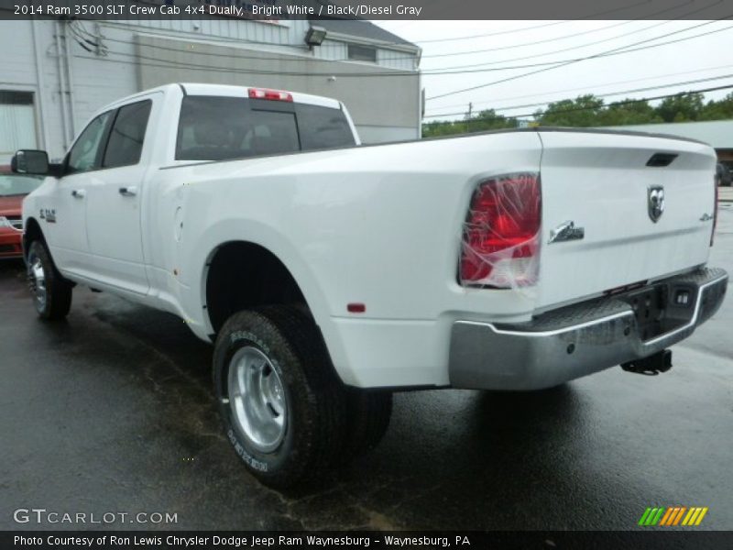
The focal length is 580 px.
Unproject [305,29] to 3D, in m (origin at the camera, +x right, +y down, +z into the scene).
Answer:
(-2.05, -8.24, 19.58)

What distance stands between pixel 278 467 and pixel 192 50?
16.3 m

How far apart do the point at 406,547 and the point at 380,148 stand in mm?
1585

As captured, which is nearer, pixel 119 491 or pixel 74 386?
pixel 119 491

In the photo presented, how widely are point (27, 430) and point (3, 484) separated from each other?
643 mm

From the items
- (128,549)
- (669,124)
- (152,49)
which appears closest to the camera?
(128,549)

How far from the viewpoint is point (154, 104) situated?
3889 mm

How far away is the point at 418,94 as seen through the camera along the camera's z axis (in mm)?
22938

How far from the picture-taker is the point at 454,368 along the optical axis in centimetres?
206

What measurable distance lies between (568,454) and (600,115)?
203 feet

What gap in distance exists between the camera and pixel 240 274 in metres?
3.17

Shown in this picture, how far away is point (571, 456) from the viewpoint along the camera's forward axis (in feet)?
10.1

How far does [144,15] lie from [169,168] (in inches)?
573

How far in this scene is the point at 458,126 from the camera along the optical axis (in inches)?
1804

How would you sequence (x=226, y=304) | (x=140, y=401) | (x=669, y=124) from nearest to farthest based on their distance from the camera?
(x=226, y=304), (x=140, y=401), (x=669, y=124)

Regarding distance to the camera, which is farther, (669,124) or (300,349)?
(669,124)

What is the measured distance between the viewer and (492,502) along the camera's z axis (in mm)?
2654

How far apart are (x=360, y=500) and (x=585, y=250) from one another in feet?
4.85

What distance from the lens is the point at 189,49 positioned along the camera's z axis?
16.4 meters

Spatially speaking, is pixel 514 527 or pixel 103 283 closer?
pixel 514 527

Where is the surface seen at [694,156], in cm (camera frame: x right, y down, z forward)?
(157, -57, 280)

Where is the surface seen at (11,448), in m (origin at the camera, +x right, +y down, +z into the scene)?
(-1.93, 0.95, 3.17)

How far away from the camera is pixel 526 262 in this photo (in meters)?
2.01
